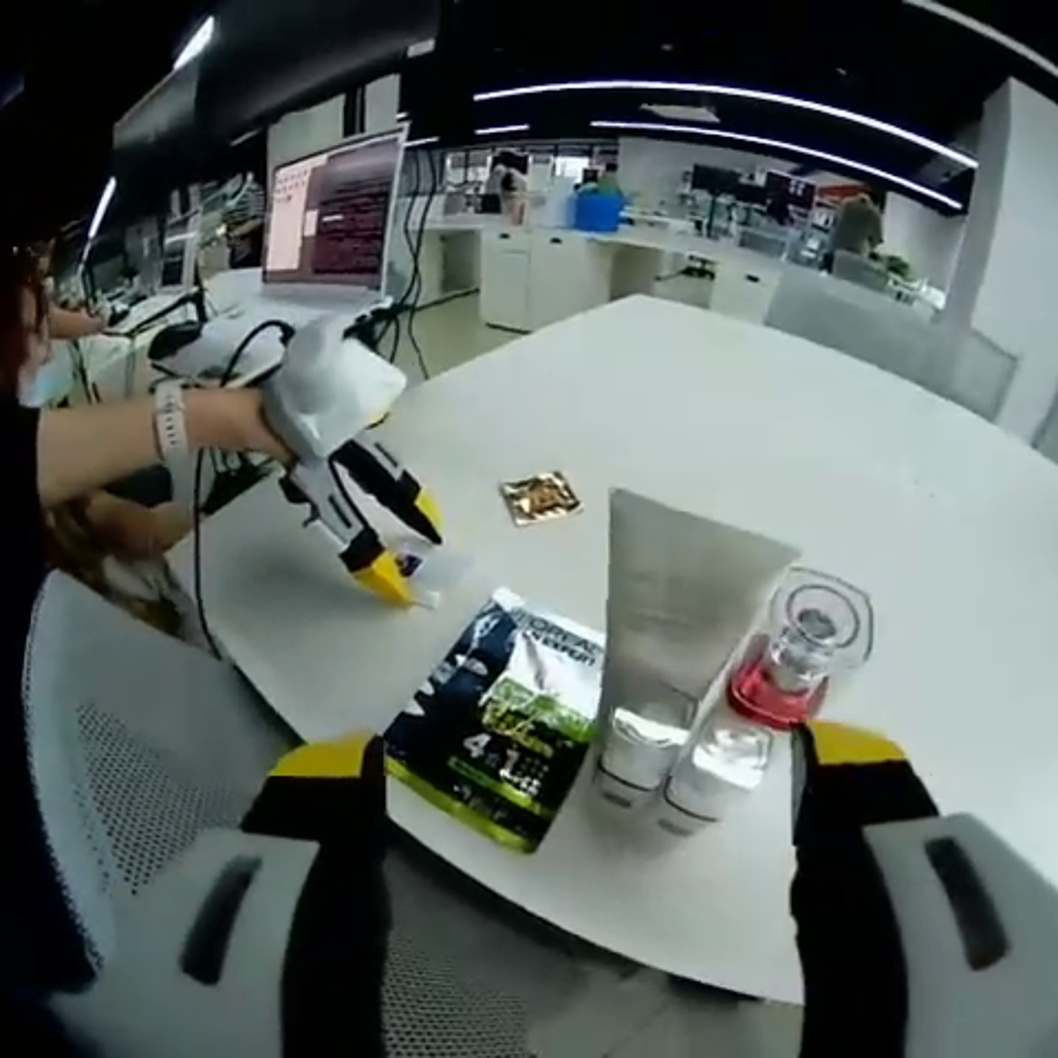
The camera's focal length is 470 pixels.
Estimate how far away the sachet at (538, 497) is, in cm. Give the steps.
Actual size ≈ 6.5 cm
Edge pixels: (505, 506), (571, 490)
Size in the image = √((571 − 505)² + (506 − 490)²) = 68 px
Distance = focal length × actual size / size in the image = 470 × 6.5 / 68 = 44.9 cm
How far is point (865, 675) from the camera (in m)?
0.298
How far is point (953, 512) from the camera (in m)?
0.476
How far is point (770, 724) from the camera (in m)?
0.150
